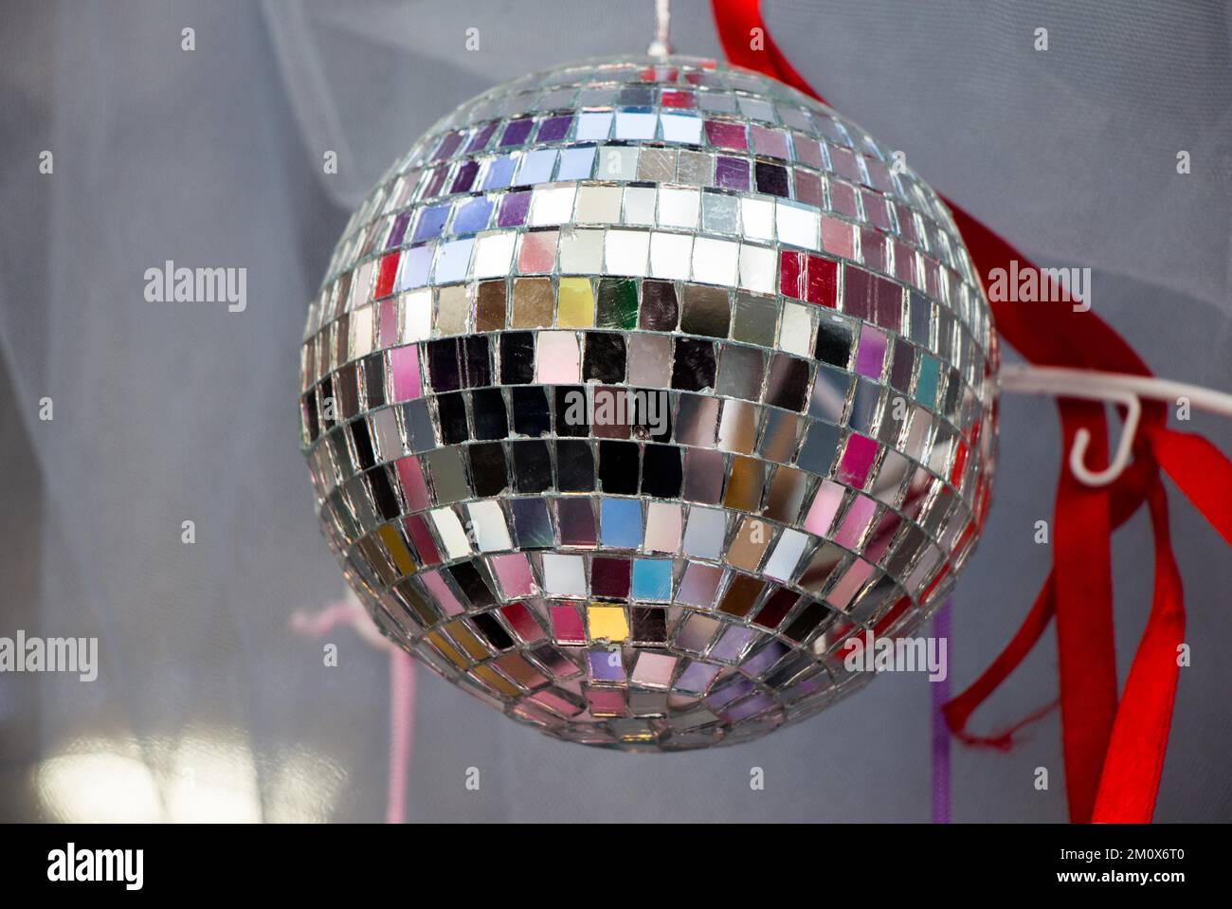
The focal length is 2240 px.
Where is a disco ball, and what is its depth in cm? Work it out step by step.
Pixel: (651, 402)
Endpoints: (306, 372), (990, 431)
Size in the image = sqrt((990 - 306)^2 + (431 - 372)^2) = 687 px
Real size: about 12.9 cm
Depth = focal length * real size / size in the image = 2240 * 12.9 / 687 = 42.1 cm
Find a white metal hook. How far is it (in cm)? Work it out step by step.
Pixel: (1120, 445)
Endpoints: (1082, 483), (1137, 395)
Size in the image = sqrt((1137 - 1082)^2 + (483 - 395)^2) = 104 px
Real size: about 2.8 cm
Depth = focal length * real size / size in the image = 2240 * 2.8 / 104 = 60.3 cm
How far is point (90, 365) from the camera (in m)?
0.74
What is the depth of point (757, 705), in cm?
44.5
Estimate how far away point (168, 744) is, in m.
0.72
